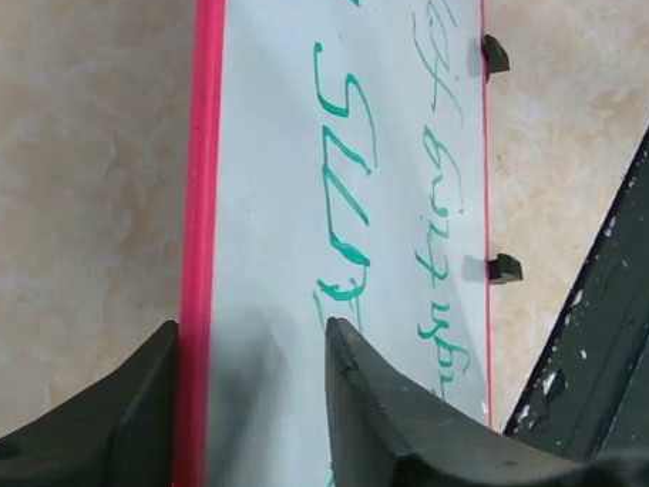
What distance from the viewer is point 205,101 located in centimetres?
13.9

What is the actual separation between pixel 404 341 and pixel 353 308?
0.05 metres

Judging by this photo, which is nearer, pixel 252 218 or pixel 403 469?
pixel 403 469

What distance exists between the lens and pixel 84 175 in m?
0.35

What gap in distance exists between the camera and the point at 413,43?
0.29 metres

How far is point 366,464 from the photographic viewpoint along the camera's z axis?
89 mm

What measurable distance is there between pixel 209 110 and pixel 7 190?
0.798 ft

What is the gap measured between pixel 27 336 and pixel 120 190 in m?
0.10

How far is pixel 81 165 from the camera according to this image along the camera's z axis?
0.35m

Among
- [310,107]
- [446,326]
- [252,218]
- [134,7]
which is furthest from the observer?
[134,7]

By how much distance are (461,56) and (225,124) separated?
10.32 inches

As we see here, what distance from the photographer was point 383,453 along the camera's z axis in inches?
3.12

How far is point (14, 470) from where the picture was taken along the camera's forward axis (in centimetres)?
6.0

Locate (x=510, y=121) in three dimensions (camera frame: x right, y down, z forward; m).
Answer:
(0.132, -0.088, 0.463)

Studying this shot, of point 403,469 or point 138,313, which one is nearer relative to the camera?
point 403,469

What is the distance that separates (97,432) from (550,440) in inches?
16.03

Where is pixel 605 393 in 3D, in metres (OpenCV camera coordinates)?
(0.194, 0.105, 0.449)

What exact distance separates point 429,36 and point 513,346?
0.735 ft

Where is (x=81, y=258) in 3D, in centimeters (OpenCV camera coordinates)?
(-13.9, 0.8, 33.8)

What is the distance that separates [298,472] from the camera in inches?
6.57

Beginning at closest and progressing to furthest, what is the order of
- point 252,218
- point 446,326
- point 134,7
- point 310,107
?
point 252,218, point 310,107, point 446,326, point 134,7

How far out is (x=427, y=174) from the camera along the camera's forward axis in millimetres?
295

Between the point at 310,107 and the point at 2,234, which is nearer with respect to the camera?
the point at 310,107
